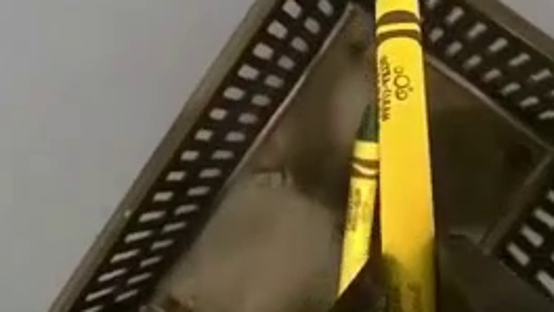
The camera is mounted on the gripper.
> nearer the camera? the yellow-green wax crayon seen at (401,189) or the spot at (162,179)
the yellow-green wax crayon seen at (401,189)
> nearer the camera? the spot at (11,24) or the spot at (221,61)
the spot at (221,61)
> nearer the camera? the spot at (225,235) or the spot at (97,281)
the spot at (97,281)
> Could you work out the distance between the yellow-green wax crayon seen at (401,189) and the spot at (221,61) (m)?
0.085 m
